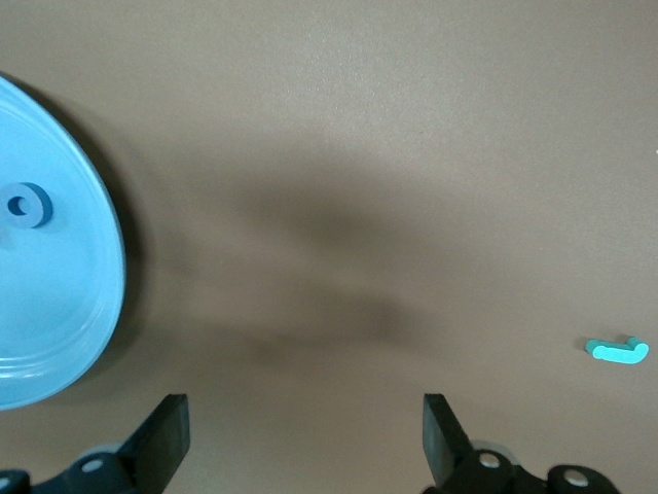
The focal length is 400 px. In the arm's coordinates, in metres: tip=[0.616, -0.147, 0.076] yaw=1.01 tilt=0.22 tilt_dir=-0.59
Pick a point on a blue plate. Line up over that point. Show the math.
Blue plate: pixel (63, 259)
Spot straight below the gripper: (315, 312)
Offset right in the image ~ -0.143 m
Offset up in the image ~ 0.039 m
Image right, in the arm's axes = (cos(yaw), sin(yaw)) = (cos(1.01), sin(1.01)) = (0.532, 0.847)
Image up, in the arm's axes = (-sin(yaw), cos(yaw)) = (-0.847, 0.532)
Move = offset right * image right + offset up * image up = -0.143 * (0.532, 0.847) + 0.039 * (-0.847, 0.532) = (-0.109, -0.100) m
Target = tip + move = (0.616, -0.147) + (-0.109, -0.100) = (0.507, -0.247) m
Length of the move = sqrt((-0.109)**2 + (-0.100)**2) = 0.148 m
Lined up before the move (within 0.02 m)? 0.148 >= 0.02, so no
